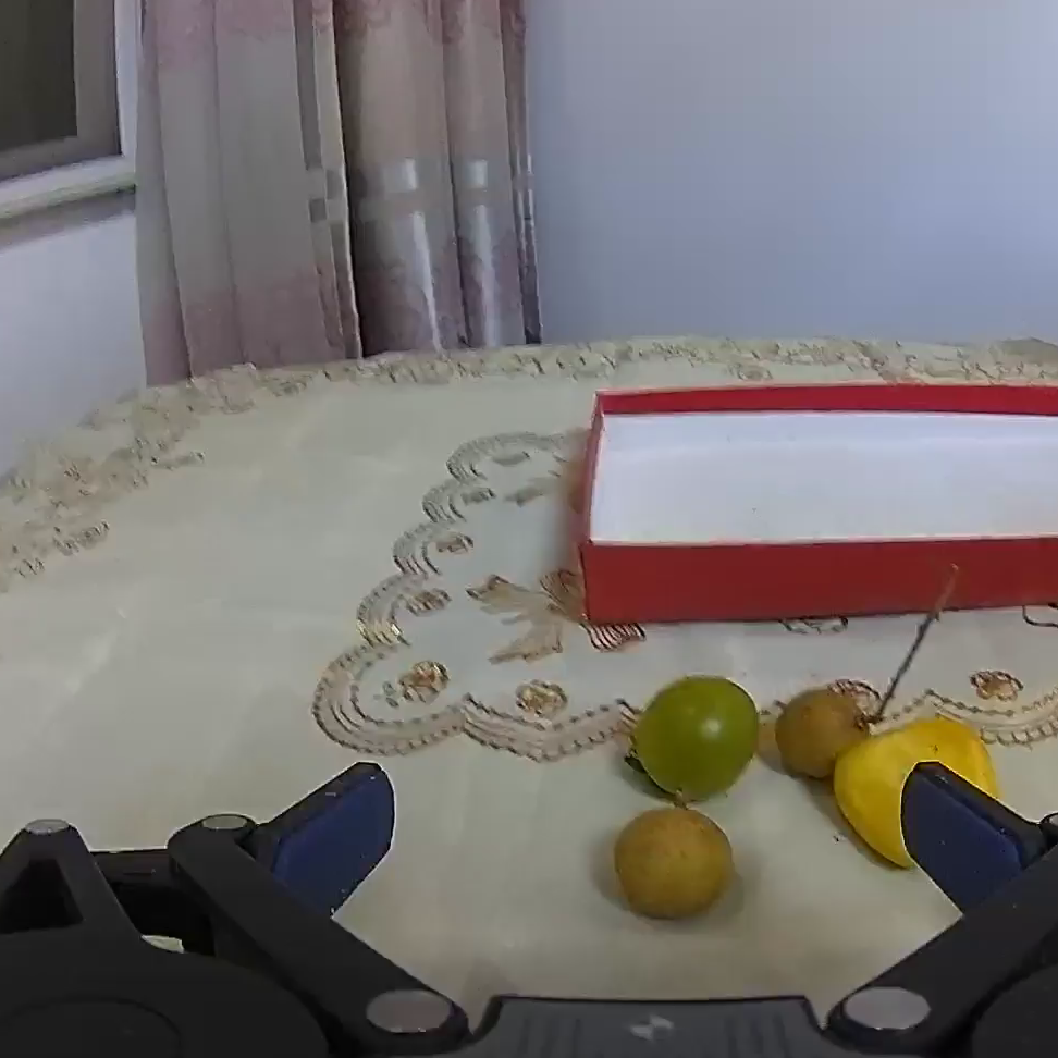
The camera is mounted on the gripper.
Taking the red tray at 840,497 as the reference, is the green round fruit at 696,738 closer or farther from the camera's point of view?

closer

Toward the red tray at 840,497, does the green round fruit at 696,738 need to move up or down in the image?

up

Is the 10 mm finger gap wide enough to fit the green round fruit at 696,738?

No

